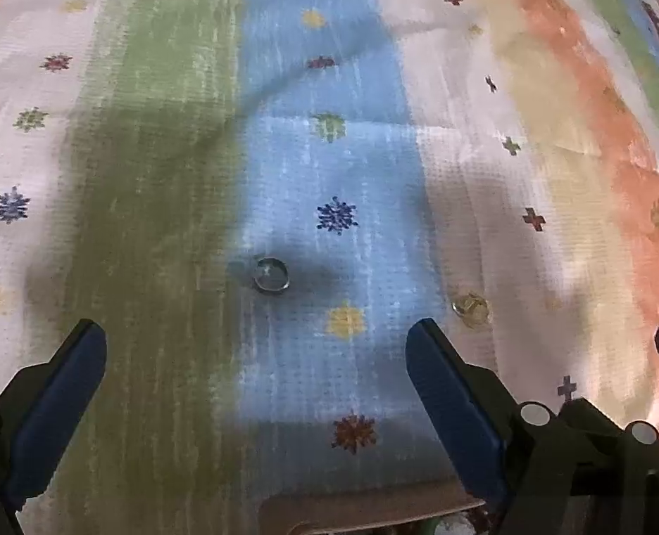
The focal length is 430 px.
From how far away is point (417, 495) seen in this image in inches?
6.63

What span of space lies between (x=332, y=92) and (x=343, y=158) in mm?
50

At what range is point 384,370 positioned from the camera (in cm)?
21.8

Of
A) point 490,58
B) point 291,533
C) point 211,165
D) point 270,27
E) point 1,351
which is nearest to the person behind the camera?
point 291,533

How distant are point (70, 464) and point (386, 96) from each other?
0.28m

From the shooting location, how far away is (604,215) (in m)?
0.29

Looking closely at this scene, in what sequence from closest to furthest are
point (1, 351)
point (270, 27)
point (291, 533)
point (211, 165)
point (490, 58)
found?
point (291, 533)
point (1, 351)
point (211, 165)
point (270, 27)
point (490, 58)

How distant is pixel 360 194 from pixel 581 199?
18.6 centimetres

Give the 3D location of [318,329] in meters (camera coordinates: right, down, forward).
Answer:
(-0.005, 0.031, 0.217)

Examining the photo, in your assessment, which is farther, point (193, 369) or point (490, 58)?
point (490, 58)

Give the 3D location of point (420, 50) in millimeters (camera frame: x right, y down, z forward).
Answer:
(75, -161, 296)

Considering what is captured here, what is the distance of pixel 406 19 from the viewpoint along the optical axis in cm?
31.6

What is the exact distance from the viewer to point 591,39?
0.41m

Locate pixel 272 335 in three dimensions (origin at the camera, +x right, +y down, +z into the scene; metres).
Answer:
(-0.027, 0.034, 0.209)

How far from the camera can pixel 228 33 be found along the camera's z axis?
266mm

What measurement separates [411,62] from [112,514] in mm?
335

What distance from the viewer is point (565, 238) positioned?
27.4cm

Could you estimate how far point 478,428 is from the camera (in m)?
0.09

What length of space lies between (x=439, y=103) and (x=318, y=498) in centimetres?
25.5

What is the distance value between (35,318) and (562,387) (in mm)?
300

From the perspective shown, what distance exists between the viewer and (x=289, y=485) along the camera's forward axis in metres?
0.19

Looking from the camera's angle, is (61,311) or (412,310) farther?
(412,310)
